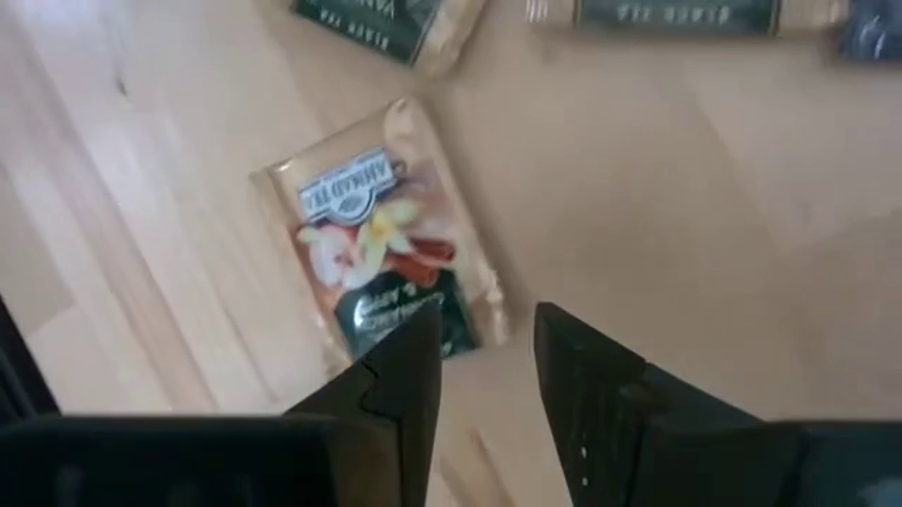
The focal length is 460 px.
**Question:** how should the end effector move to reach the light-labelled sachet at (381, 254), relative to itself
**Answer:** 3.1 cm to the left / 0.6 cm up / 3.5 cm forward

